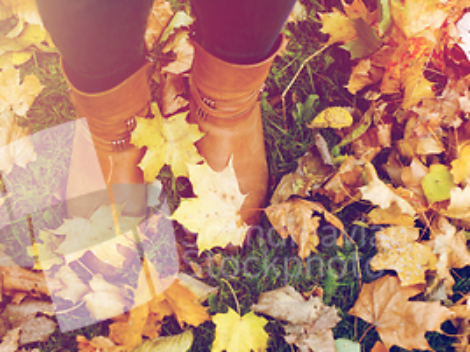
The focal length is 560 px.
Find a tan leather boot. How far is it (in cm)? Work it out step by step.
Position in the image: (234, 121)
Opposite edges: (200, 46), (253, 223)
Span in the image = √((253 − 200)² + (223 − 46)²) = 185 px
Actual span ≈ 22.1 cm
Distance = focal length × actual span / span in the image = 560 × 22.1 / 185 = 66.9 cm
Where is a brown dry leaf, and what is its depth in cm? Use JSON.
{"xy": [307, 333], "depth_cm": 68.0}
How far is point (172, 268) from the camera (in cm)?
69.9
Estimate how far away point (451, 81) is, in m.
0.742
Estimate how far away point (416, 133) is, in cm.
71.6
